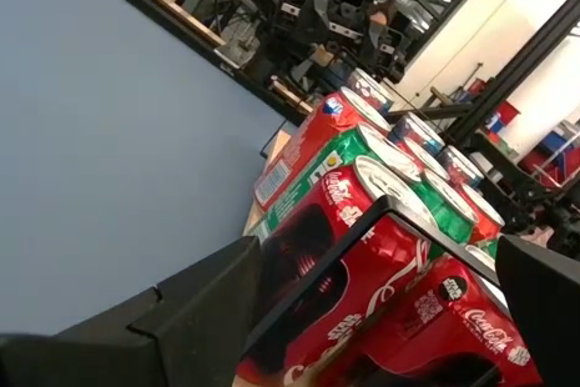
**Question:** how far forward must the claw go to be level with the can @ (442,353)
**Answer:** About 5.8 centimeters.

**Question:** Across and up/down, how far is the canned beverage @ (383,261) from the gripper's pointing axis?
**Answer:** 0.8 centimeters right; 3.6 centimeters down.

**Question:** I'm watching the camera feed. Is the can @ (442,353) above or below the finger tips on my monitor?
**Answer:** Below.

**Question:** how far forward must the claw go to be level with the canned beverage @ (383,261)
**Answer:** About 5.6 centimeters.

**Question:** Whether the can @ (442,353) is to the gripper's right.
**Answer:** Yes.

